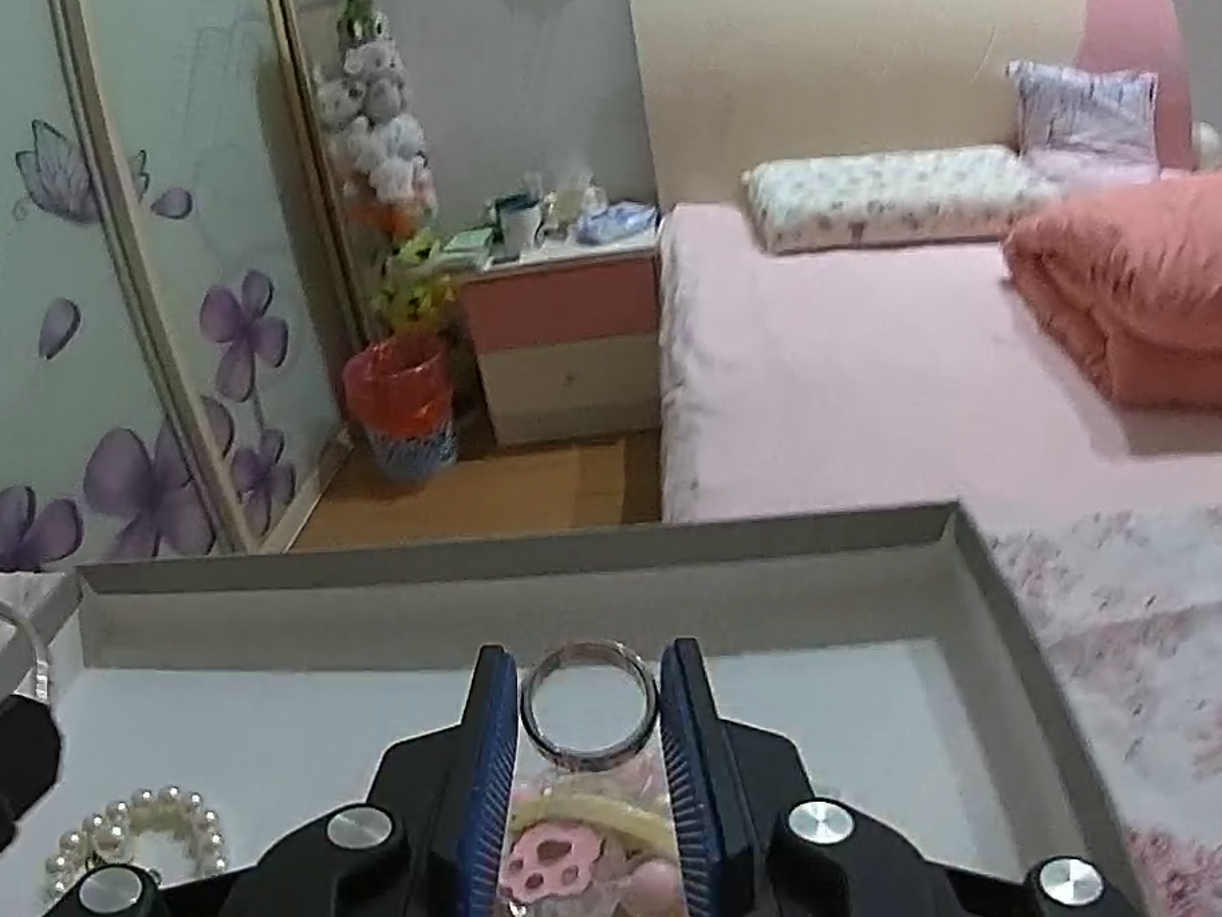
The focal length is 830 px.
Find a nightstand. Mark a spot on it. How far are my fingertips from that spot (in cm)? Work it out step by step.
Where the fingertips would meet: at (597, 688), depth ≈ 12.9 cm
Nightstand: at (564, 325), depth ≈ 184.9 cm
Ahead = object depth - fingertip depth = 184.9 - 12.9 = 172.0 cm
Right of the fingertips ≈ -6.0 cm
Down from the fingertips ≈ -34.0 cm
Total distance = √(ahead² + right² + down²) = √(172.0² + (-6.0)² + (-34.0)²) = 175.4 cm
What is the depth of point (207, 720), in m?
0.25
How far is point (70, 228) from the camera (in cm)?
115.9
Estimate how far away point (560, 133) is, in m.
1.98
